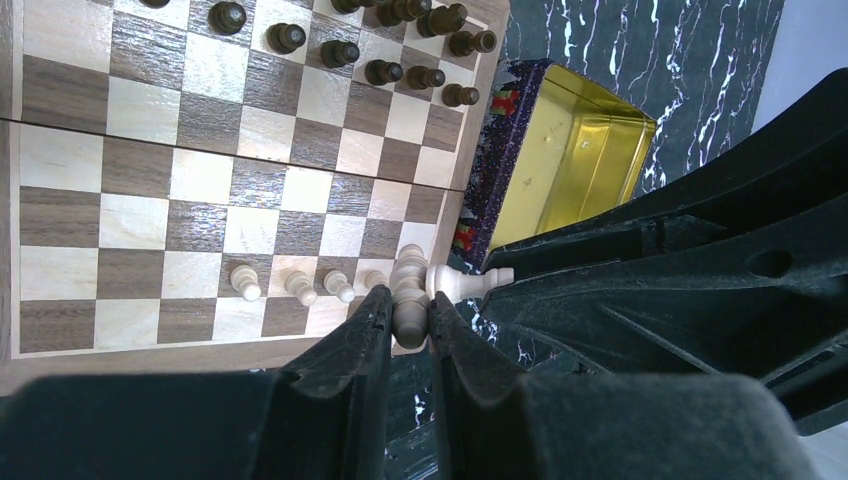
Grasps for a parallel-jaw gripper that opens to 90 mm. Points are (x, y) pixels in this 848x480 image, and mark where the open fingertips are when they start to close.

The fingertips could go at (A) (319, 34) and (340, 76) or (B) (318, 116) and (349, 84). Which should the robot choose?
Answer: A

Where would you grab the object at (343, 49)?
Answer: [[318, 21], [349, 83]]

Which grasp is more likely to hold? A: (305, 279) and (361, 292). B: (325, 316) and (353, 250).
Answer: B

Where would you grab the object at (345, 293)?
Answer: [[333, 261], [339, 304]]

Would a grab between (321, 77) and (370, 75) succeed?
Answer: No

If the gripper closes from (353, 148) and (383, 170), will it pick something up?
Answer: No

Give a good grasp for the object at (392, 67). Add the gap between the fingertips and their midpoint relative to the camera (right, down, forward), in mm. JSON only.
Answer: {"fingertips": [[377, 41], [380, 101]], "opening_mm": 35, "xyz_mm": [-23, -107, 267]}

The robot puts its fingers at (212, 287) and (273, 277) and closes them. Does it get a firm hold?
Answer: Yes

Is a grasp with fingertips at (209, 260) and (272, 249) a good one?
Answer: No

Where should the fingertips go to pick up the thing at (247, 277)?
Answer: [[212, 287], [274, 276]]

